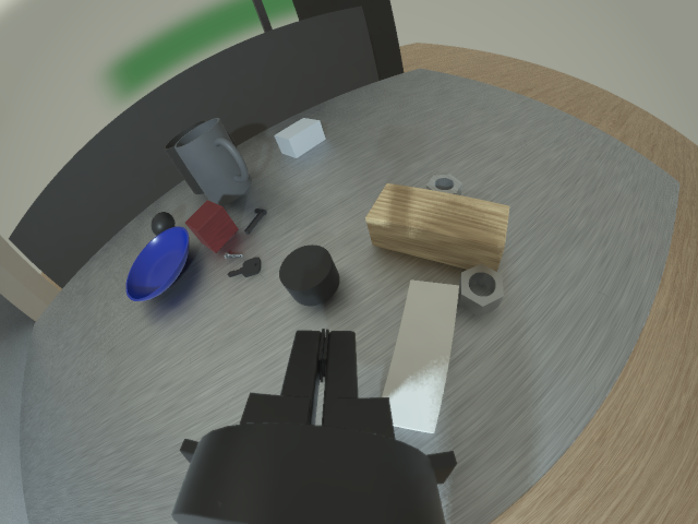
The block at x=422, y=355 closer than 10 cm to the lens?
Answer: No.
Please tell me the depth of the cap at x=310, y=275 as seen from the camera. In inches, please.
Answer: 8.5 in, roughly.
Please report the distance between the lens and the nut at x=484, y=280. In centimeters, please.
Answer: Around 19.5 cm.
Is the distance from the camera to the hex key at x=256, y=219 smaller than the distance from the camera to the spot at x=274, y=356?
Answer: No.
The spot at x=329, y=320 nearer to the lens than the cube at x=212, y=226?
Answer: Yes.
